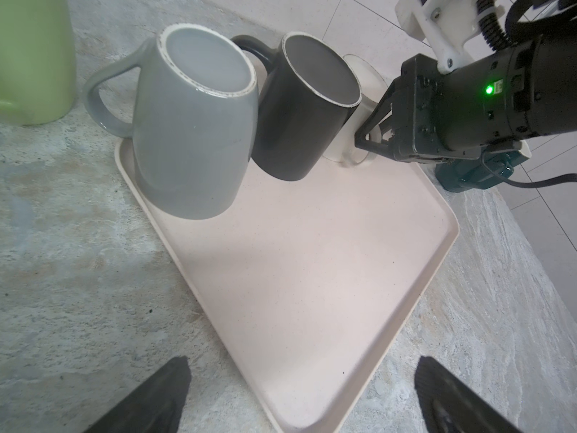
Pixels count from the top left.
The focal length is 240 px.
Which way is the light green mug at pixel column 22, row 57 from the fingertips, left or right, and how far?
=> 15.5 cm left
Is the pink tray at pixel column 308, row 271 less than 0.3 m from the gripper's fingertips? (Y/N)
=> Y
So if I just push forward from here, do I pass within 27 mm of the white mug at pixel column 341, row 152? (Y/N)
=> N
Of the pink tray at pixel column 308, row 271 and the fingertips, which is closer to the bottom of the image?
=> the fingertips
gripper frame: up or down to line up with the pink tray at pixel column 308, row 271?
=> down
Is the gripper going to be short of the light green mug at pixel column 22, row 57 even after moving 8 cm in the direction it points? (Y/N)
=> Y
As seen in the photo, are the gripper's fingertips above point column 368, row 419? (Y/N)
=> Y
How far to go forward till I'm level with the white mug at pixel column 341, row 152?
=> 25.4 cm
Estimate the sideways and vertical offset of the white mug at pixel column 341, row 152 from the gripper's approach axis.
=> 5.4 cm right; 3.3 cm up
